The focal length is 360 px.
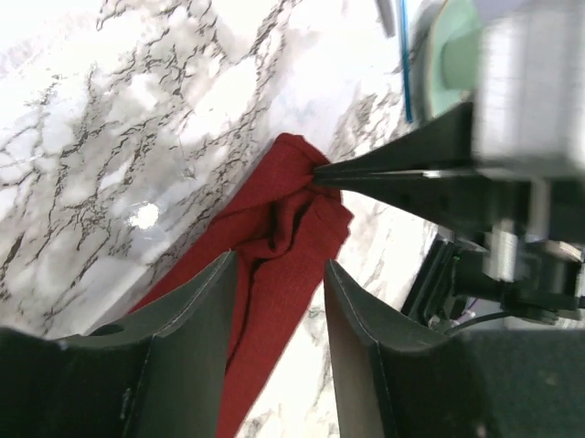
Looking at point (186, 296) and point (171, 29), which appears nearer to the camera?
point (186, 296)

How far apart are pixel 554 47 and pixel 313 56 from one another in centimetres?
21.3

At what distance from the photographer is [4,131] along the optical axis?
13.9cm

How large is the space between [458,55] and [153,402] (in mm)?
442

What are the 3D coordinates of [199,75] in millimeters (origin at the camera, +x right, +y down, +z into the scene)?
(-53, -83, 198)

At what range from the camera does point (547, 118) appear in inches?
3.00

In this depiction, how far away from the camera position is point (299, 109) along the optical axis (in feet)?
0.845

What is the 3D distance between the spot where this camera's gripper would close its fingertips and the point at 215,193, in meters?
0.083

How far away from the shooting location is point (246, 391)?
0.700ft

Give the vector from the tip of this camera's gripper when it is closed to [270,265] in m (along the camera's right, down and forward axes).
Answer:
(-0.009, 0.007, 0.071)

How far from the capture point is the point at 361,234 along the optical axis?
0.327m

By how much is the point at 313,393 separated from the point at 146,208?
0.676 ft

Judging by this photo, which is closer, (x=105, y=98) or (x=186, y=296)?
(x=186, y=296)

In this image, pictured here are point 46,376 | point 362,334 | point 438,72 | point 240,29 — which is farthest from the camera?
point 438,72

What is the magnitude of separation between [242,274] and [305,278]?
0.049 meters

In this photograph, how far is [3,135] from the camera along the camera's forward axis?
0.139 m

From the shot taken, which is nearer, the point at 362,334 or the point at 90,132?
the point at 362,334

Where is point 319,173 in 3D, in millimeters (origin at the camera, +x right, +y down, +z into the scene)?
(16, -31, 227)

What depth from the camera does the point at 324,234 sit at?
0.249 metres

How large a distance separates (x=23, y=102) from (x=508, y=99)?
6.73 inches

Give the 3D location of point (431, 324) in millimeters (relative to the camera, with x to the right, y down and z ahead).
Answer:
(169, 125, 439)

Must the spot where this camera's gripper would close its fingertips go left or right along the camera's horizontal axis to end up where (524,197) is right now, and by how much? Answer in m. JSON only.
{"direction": "right", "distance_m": 0.090}

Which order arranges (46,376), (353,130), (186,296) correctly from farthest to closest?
(353,130) > (186,296) > (46,376)

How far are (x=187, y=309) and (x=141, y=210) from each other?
108mm

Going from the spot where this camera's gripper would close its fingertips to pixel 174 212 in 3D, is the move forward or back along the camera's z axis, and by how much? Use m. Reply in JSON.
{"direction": "forward", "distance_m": 0.044}

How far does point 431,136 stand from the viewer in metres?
0.154

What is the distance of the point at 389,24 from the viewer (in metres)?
0.338
